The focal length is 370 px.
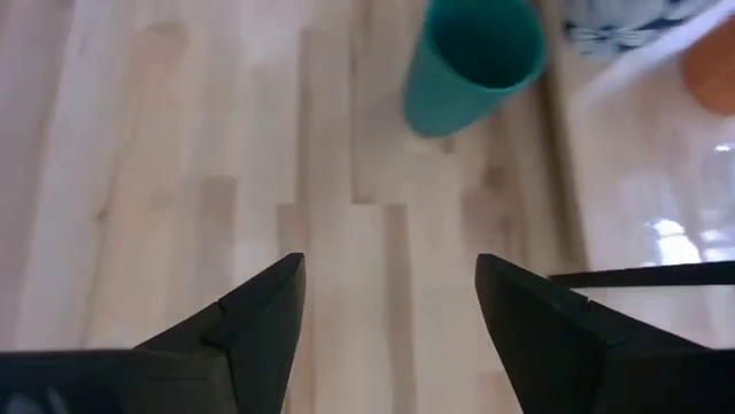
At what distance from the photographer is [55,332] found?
0.24 m

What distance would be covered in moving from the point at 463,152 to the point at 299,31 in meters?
0.17

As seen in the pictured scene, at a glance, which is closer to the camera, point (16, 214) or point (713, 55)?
point (16, 214)

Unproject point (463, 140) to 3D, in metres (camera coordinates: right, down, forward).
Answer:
(0.083, -0.056, 0.319)

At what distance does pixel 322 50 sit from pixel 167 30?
125mm

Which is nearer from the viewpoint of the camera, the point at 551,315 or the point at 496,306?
the point at 551,315

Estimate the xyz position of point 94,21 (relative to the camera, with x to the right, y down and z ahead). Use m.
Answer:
(-0.214, -0.146, 0.293)

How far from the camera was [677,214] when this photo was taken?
281 millimetres

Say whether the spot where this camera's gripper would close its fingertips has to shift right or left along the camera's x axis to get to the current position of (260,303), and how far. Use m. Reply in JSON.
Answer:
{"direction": "left", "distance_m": 0.031}

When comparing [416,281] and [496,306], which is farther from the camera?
[416,281]

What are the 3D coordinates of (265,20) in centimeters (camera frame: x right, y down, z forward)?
(-8.5, -15.8, 31.6)

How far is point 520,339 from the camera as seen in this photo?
8.5 centimetres

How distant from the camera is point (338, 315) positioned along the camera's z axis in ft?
0.90

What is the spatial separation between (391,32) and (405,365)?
27.6 cm

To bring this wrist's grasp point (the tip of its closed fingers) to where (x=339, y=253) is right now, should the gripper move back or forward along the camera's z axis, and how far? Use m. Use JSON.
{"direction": "forward", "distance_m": 0.174}

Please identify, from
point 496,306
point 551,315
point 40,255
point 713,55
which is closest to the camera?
point 551,315

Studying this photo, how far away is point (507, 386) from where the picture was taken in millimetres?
281

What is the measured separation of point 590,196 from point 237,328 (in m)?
0.28

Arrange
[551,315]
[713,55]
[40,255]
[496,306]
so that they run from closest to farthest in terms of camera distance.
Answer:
[551,315] < [496,306] < [40,255] < [713,55]

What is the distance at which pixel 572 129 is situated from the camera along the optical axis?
285 mm

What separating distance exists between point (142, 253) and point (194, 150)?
8.3 centimetres

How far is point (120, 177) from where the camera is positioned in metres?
0.27

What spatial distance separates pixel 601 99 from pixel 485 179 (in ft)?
0.36

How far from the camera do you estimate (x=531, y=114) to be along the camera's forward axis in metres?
0.33

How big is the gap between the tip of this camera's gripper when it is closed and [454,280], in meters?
0.20

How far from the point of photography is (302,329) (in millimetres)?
268

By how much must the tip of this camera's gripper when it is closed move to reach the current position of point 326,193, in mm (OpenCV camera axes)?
(-41, -28, 183)
